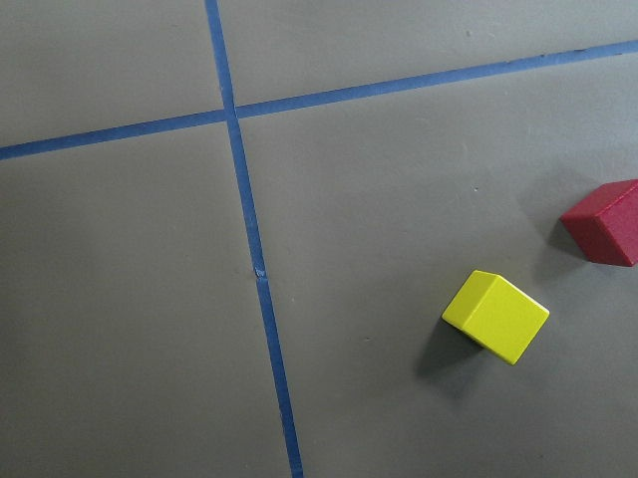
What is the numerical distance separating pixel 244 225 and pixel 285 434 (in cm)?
17.7

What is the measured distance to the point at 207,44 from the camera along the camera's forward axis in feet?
1.239

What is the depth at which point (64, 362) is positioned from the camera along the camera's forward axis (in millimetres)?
377

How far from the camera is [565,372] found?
1.287 feet

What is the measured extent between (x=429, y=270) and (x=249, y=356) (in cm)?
16.5

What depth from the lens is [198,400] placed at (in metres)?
0.381

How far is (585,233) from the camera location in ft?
1.204

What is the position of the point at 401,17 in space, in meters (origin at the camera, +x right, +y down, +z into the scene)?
(0.068, -0.186, 0.383)

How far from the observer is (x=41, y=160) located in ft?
1.227

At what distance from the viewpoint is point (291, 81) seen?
1.248 ft

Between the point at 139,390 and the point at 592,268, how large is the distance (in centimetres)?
39.2

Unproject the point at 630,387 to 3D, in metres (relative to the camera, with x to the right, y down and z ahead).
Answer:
(0.266, 0.125, 0.394)

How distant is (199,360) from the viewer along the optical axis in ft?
1.249

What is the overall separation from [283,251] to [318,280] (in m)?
0.037

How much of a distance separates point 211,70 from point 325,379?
27.1 cm

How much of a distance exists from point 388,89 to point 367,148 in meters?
0.053

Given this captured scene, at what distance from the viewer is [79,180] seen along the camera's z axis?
14.77 inches

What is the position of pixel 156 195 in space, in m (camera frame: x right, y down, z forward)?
(-0.133, -0.038, 0.378)
